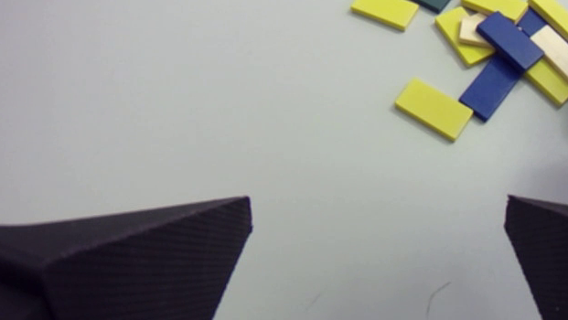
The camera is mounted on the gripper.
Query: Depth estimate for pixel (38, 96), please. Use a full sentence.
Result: The distance between the camera and pixel (38, 96) comes out to 33.7 centimeters.
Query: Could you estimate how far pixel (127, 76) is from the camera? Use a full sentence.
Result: The camera sees pixel (127, 76) at a depth of 30.8 centimeters.
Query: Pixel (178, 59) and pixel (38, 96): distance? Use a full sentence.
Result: The actual distance between pixel (178, 59) and pixel (38, 96) is close to 16.0 centimeters.
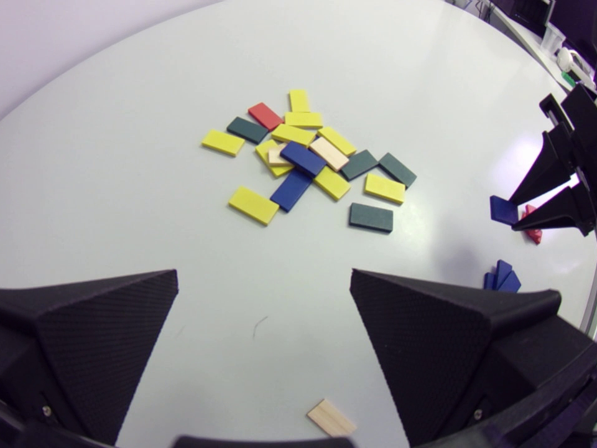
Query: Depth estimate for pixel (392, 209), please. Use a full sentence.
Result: The distance between the camera and pixel (392, 209) comes out to 26.6 centimeters.
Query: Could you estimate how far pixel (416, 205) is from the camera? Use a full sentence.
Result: The camera sees pixel (416, 205) at a depth of 27.1 centimeters.
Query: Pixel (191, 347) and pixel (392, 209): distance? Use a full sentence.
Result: The actual distance between pixel (191, 347) and pixel (392, 209) is close to 21.9 centimeters.
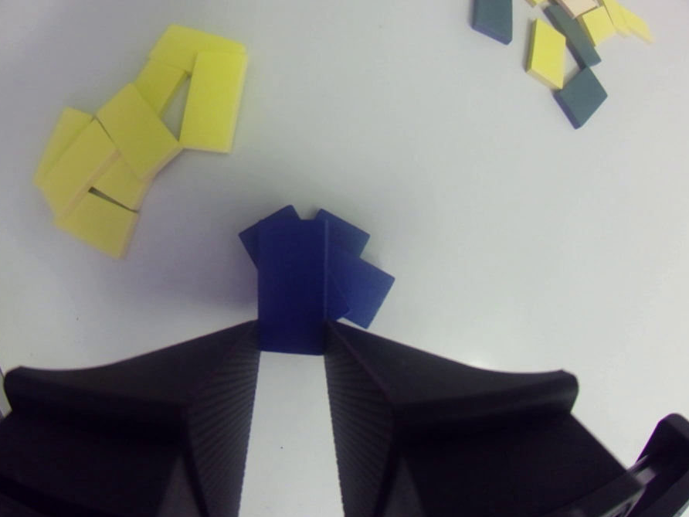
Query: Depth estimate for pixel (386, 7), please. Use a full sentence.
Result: The distance between the camera and pixel (386, 7) comes out to 13.7 centimeters.
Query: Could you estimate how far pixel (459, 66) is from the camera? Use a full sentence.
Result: The camera sees pixel (459, 66) at a depth of 14.0 centimeters.
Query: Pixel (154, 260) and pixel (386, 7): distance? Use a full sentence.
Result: The actual distance between pixel (154, 260) and pixel (386, 7) is close to 15.6 centimeters.
